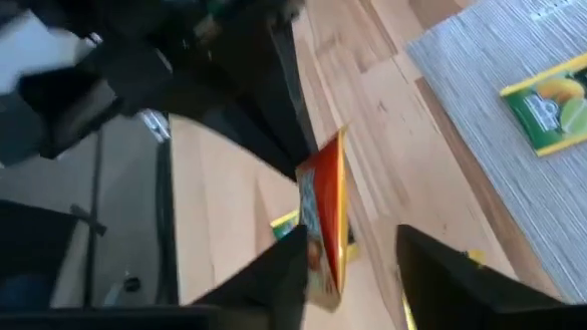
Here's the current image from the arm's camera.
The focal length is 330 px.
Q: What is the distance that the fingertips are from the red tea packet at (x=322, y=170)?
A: 2.6 centimeters.
